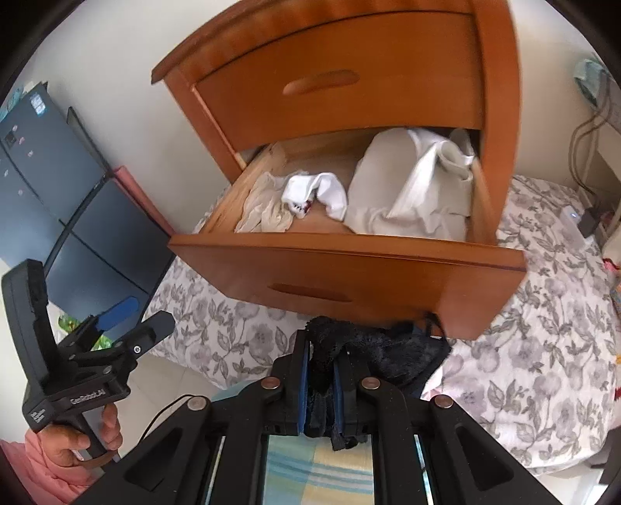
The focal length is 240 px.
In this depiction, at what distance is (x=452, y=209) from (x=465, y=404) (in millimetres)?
290

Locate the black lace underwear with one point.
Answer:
[342,350]

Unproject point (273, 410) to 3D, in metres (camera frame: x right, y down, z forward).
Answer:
(-0.014, 0.046, 0.070)

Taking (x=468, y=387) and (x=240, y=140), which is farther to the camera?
(x=240, y=140)

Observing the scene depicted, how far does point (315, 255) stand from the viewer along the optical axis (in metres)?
0.184

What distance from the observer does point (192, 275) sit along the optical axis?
2.170ft

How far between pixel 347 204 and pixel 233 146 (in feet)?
0.744

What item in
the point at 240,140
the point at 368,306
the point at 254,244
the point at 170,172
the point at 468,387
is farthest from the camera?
the point at 170,172

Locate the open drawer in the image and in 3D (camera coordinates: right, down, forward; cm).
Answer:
[349, 268], at (2.8, -0.4, 18.5)

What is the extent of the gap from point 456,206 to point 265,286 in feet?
0.848

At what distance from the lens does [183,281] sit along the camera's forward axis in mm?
666

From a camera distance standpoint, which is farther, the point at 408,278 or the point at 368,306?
the point at 368,306

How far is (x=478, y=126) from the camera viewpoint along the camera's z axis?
0.192 meters

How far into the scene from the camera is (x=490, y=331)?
0.316 meters

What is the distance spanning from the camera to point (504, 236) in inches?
15.30

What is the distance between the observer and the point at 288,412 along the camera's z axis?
0.224 feet

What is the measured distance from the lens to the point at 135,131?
80.6 centimetres

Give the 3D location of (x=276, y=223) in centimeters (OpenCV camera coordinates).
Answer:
(-5.6, -7.4, 34.2)

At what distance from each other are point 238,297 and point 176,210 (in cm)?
141.1
